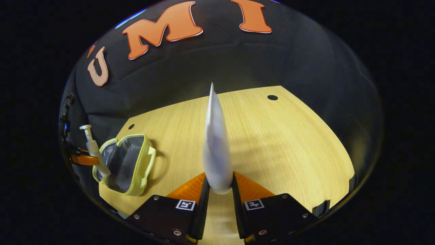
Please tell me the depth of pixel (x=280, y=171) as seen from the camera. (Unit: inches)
around 9.1 in
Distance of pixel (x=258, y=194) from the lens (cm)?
around 8.3 cm
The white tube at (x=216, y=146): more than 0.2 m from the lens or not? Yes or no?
no
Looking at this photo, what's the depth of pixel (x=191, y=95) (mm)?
around 562 mm
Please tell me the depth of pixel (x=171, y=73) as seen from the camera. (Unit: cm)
around 43.1 cm
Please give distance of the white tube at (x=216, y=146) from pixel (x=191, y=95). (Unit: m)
around 0.518 m
